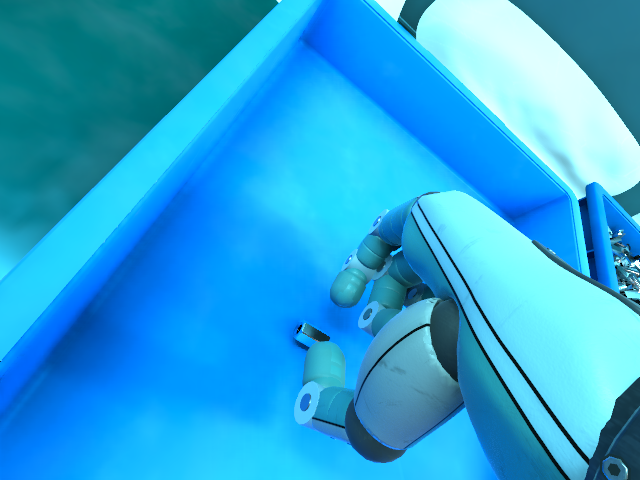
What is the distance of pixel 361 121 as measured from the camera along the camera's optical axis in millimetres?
297

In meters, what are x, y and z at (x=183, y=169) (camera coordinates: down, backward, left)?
(-0.029, -0.153, 0.057)

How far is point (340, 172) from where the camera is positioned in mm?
259

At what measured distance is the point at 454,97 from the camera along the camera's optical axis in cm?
28.9

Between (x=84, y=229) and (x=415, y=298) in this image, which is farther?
(x=415, y=298)

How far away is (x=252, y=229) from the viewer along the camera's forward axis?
0.203m

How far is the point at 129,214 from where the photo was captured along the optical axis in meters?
0.116

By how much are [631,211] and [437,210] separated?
0.553 metres

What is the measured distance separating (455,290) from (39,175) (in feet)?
0.574

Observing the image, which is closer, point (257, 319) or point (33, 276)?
point (33, 276)

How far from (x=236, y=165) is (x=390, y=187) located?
0.124m

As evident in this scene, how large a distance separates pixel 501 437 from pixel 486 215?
0.065m

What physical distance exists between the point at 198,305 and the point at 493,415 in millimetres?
134

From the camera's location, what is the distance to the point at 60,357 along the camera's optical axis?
0.448 ft

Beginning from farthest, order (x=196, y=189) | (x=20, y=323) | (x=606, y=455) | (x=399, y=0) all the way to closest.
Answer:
(x=399, y=0) → (x=196, y=189) → (x=20, y=323) → (x=606, y=455)

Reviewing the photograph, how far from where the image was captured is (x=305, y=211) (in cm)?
22.8

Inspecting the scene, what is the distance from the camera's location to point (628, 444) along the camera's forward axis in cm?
5.2

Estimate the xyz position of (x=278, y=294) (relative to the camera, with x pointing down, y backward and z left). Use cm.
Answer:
(2.9, -19.5, 2.2)

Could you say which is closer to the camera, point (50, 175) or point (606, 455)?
point (606, 455)

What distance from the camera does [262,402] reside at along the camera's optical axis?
0.169m

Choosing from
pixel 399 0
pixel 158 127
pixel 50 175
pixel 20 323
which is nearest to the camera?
pixel 20 323

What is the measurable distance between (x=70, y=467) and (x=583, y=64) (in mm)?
530

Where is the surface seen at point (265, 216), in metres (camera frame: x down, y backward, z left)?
(-0.013, -0.211, 0.031)
